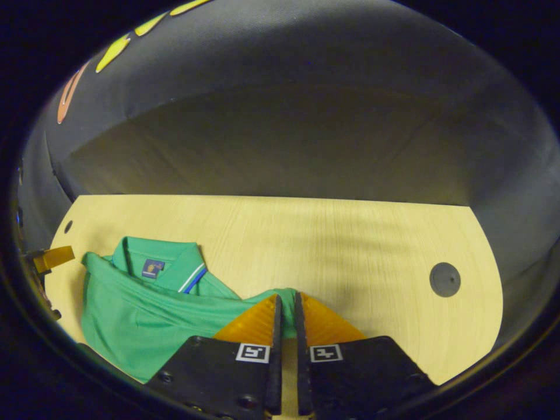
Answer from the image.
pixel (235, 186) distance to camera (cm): 26.6
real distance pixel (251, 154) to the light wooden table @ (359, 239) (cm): 17.0
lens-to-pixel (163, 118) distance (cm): 15.8
